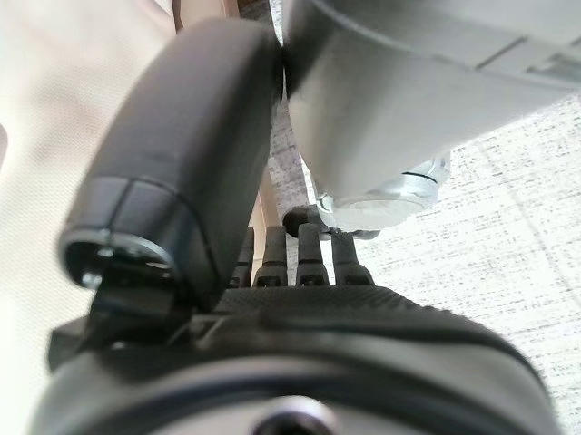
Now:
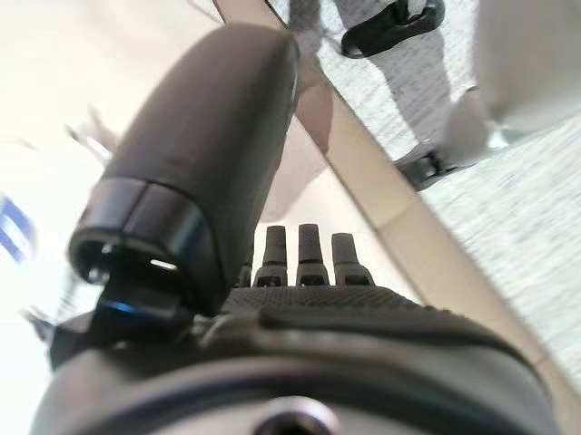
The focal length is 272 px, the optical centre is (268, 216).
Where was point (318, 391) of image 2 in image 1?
on the gripper
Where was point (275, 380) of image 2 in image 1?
on the gripper
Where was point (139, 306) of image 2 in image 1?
on the gripper
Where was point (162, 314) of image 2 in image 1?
on the gripper
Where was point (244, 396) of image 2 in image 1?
on the gripper
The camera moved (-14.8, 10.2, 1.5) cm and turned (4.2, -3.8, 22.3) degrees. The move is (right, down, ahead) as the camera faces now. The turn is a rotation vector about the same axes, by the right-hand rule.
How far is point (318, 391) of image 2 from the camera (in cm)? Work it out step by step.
Match in image 1: it moves with the camera, so can't triangulate
Depth ≈ 4.3 cm
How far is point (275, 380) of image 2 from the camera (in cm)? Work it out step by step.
Match in image 1: it moves with the camera, so can't triangulate
Depth ≈ 4.3 cm
